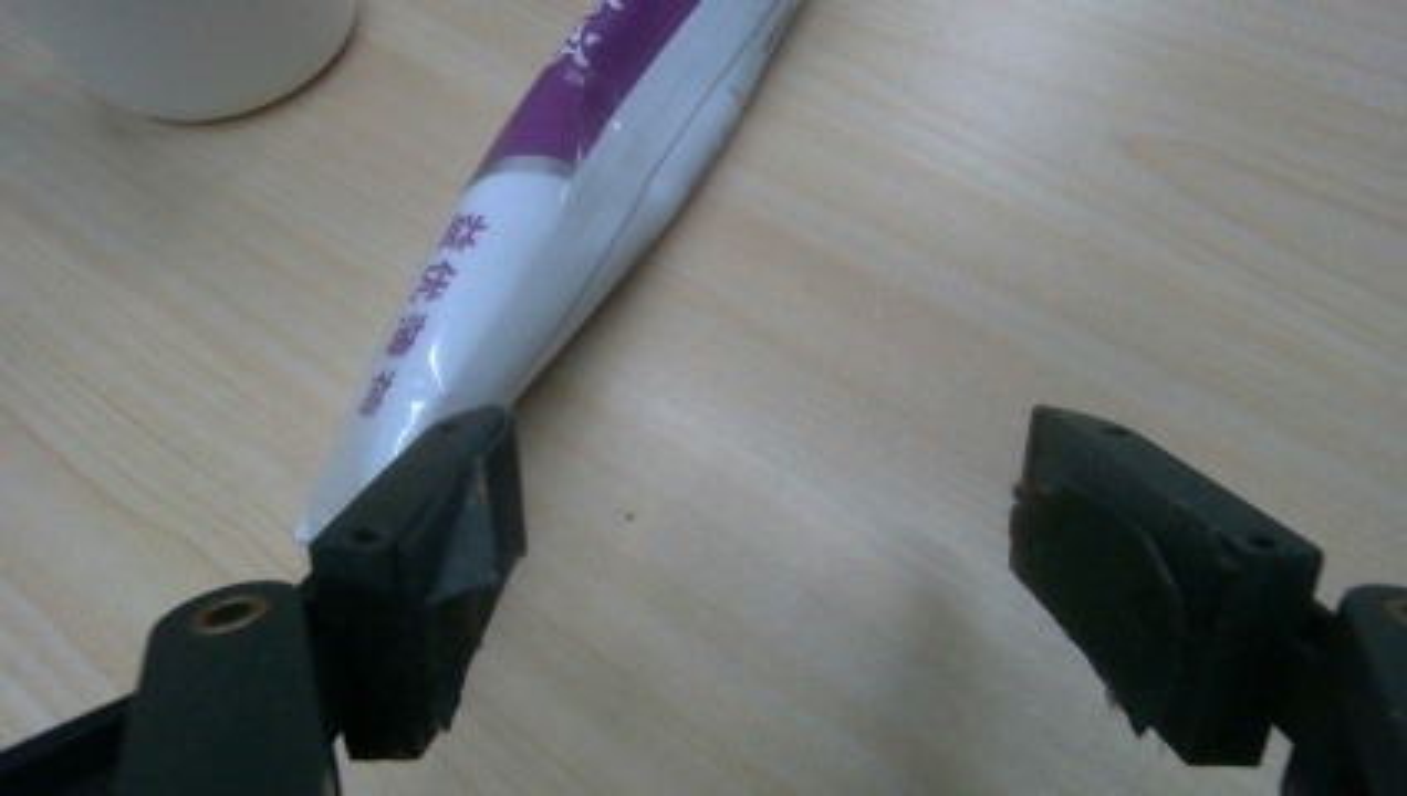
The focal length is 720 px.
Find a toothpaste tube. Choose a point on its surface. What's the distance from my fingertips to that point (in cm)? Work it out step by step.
Where the fingertips would meet: pixel (759, 439), depth ≈ 11.2 cm
Toothpaste tube: pixel (628, 111), depth ≈ 14.1 cm
Ahead = object depth - fingertip depth = 14.1 - 11.2 = 2.9 cm
Right of the fingertips ≈ -2.3 cm
Down from the fingertips ≈ -6.3 cm
Distance = √(ahead² + right² + down²) = √(2.9² + (-2.3)² + (-6.3)²) = 7.3 cm
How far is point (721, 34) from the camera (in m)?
0.154
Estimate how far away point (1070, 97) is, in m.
0.172
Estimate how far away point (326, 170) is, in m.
0.168
